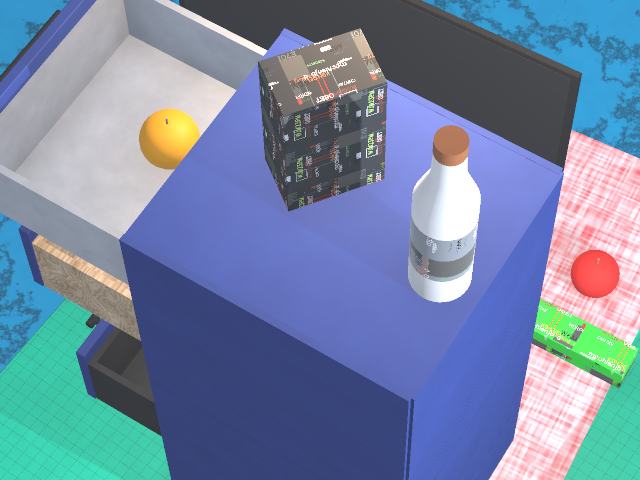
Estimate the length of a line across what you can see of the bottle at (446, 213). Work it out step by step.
True size: about 5.8 cm
Endpoints: (411, 211), (478, 215)
Size in pixels = sqrt((478 - 411)^2 + (215 - 211)^2) = 67 px
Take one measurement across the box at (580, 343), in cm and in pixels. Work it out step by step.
True size: about 5.7 cm
Endpoints: (570, 363), (590, 324)
Size in pixels = sqrt((590 - 570)^2 + (363 - 324)^2) = 44 px
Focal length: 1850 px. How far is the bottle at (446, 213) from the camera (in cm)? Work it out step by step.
Distance from the camera = focal length * true size / size in pixels = 1850 * 5.8 / 67 = 160.1 cm
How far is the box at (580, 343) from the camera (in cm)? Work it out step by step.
Distance from the camera = focal length * true size / size in pixels = 1850 * 5.7 / 44 = 239.7 cm
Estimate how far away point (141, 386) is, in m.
2.240
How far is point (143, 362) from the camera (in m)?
2.256
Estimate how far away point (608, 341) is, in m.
2.373
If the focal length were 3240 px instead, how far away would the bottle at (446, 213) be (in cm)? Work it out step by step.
Distance from the camera = focal length * true size / size in pixels = 3240 * 5.8 / 67 = 280.5 cm
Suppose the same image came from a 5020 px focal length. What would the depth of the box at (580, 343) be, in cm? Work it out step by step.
Distance from the camera = focal length * true size / size in pixels = 5020 * 5.7 / 44 = 650.3 cm
